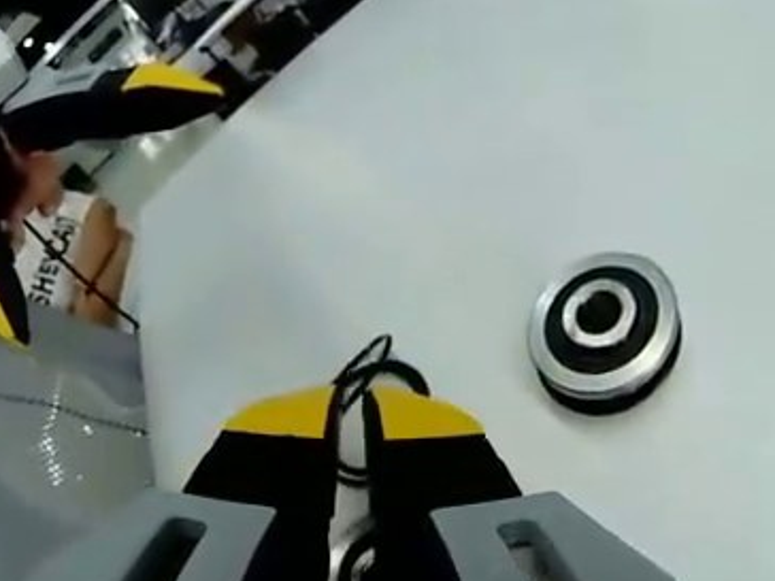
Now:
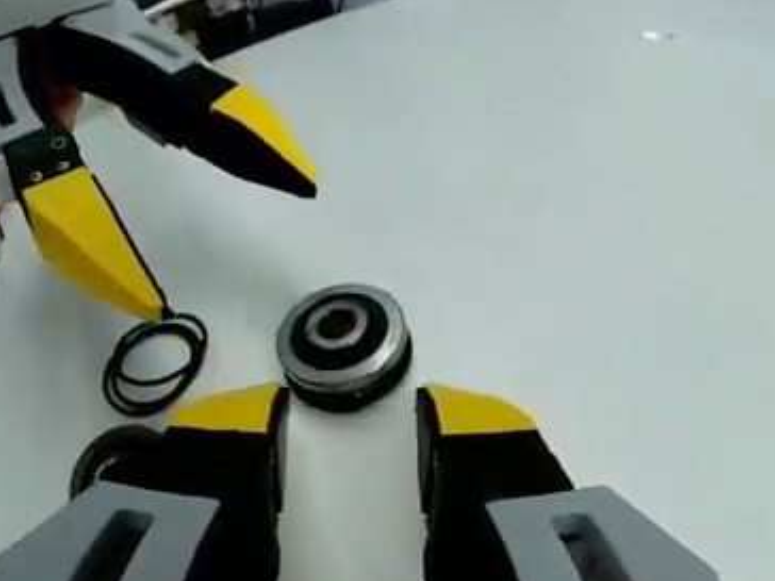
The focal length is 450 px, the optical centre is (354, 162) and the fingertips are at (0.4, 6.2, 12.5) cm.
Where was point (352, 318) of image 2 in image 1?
[616, 302]
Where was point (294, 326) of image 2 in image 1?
[547, 322]
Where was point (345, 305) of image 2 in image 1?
[605, 285]
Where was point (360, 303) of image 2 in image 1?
[623, 280]
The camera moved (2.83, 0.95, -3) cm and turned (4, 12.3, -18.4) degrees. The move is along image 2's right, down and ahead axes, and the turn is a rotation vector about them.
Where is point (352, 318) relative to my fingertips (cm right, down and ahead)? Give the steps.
In image 1: (616, 302)
Lens distortion: too large to triangulate
Depth ≈ 13.7 cm
Right of the camera ≈ -0.1 cm
Down from the camera ≈ 4.9 cm
Offset = (right, down, depth) - fingertips = (-0.1, 4.9, 13.7) - (0.4, 6.2, 12.5) = (-0.5, -1.3, 1.2) cm
Between the fingers? maybe
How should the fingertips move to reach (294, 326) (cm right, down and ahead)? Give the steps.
In image 1: (547, 322)
Lens distortion: too large to triangulate
Depth ≈ 14.0 cm
Right of the camera ≈ -2.0 cm
Down from the camera ≈ 5.4 cm
Offset = (right, down, depth) - fingertips = (-2.0, 5.4, 14.0) - (0.4, 6.2, 12.5) = (-2.4, -0.8, 1.5) cm
Between the fingers? maybe
